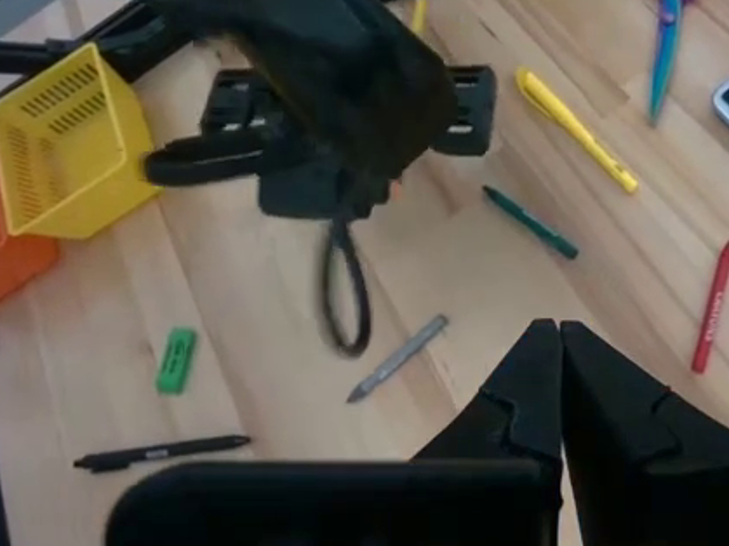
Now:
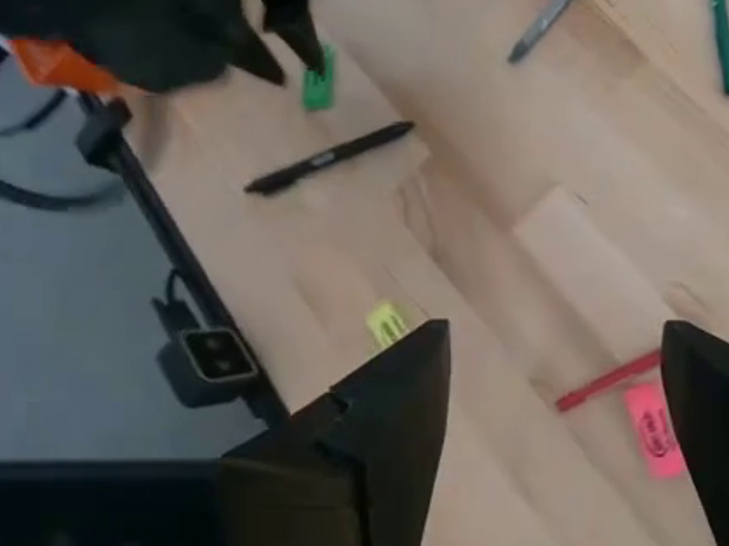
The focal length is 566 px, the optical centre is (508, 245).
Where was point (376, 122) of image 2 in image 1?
[219, 428]
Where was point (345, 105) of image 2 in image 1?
[195, 399]
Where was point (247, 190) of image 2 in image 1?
[77, 464]
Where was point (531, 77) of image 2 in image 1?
[365, 423]
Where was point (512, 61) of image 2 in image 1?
[352, 401]
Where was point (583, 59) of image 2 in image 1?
[413, 419]
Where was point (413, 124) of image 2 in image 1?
[250, 439]
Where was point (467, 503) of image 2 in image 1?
out of view
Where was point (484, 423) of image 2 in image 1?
out of view
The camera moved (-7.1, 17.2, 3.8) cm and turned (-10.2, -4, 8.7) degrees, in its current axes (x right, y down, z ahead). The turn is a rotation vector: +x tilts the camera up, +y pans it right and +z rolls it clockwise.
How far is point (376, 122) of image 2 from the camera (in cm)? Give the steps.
Same point in image 1: (219, 428)
Lens distortion: small
Corrected for the turn = (219, 428) rotated by (10.2, 4, -8.7) degrees = (300, 353)
Shift in y = 353 - 122 = 231 px
Pixels from centre = 353 - 245 = 108 px
Depth = (focal length * move down - pixels from centre * move ahead) / shift = (566 * 17.2 - 108 * 3.8) / 231 = (9735.2 - 410.4) / 231 = 9324.8 / 231 = 40.4 cm
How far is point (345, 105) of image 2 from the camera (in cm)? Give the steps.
Same point in image 1: (195, 399)
Lens distortion: small
Corrected for the turn = (195, 399) rotated by (10.2, 4, -8.7) degrees = (272, 331)
Shift in y = 331 - 105 = 226 px
Pixels from centre = 331 - 245 = 86 px
Depth = (focal length * move down - pixels from centre * move ahead) / shift = (566 * 17.2 - 86 * 3.8) / 226 = (9735.2 - 326.8) / 226 = 9408.4 / 226 = 41.6 cm
